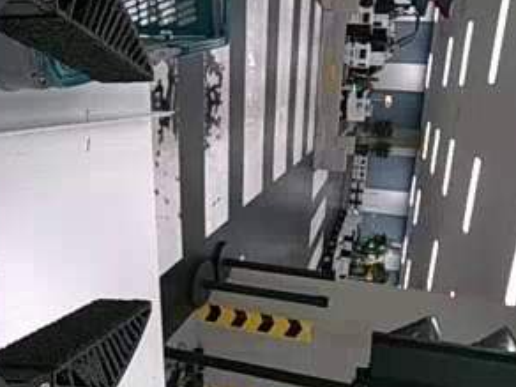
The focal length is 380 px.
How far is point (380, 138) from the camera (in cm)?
1214.7
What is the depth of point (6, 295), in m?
0.393
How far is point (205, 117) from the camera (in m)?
2.458
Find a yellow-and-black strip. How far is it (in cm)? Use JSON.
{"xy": [265, 324], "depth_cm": 254.9}
